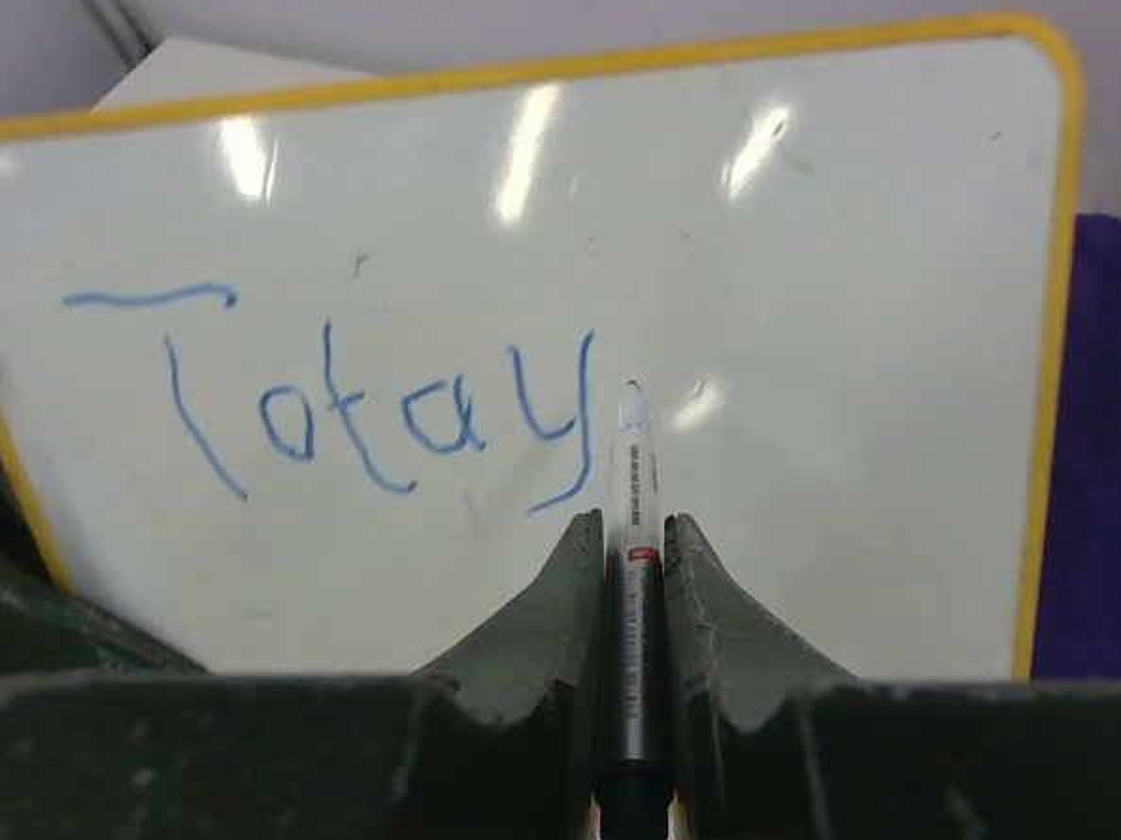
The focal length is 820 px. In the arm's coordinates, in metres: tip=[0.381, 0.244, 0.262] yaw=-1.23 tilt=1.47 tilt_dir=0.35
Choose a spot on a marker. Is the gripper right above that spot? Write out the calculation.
Marker: at (635, 529)
Spot straight below the gripper: (636, 528)
Gap right in the image ~ 0.001 m
Gap up in the image ~ -0.004 m
Image right, in the arm's axes = (cos(yaw), sin(yaw)) = (cos(-1.23), sin(-1.23)) = (0.334, -0.942)
Image up, in the arm's axes = (-sin(yaw), cos(yaw)) = (0.942, 0.334)
Move = gap right * image right + gap up * image up = 0.001 * (0.334, -0.942) + (-0.004) * (0.942, 0.334) = (-0.003, -0.002) m
Goal = tip + move = (0.381, 0.244) + (-0.003, -0.002) = (0.378, 0.242) m
Length of the move = sqrt((-0.003)**2 + (-0.002)**2) = 0.004 m
Lined up (within 0.02 m)? 0.004 < 0.02, so yes
